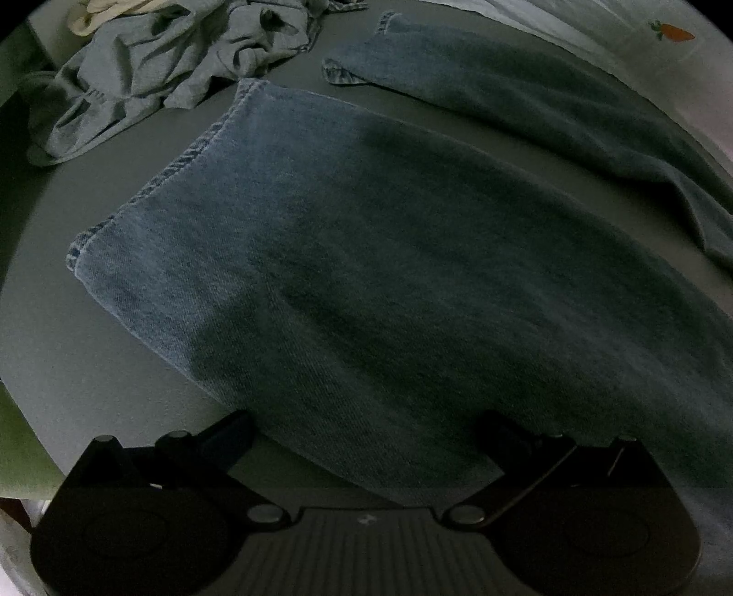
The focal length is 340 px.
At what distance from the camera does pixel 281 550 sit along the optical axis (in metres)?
0.051

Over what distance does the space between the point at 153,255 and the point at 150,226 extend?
0.023 meters

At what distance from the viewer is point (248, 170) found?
0.186m

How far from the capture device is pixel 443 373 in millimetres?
148

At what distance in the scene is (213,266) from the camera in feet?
0.530

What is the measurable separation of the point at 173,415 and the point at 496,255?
181 mm

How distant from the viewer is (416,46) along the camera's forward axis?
0.202 metres

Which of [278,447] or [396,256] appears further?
[396,256]

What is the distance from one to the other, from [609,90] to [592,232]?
20.8 centimetres

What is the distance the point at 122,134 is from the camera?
219 mm

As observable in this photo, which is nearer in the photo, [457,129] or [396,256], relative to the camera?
[396,256]

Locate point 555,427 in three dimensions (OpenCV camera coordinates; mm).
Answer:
(89, 43, 140)

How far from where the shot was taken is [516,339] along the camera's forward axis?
6.09 inches

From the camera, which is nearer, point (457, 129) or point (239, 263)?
point (239, 263)

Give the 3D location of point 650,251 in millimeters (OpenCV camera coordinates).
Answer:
(199, -59, 175)

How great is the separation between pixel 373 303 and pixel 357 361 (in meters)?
0.029

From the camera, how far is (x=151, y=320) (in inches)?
5.96
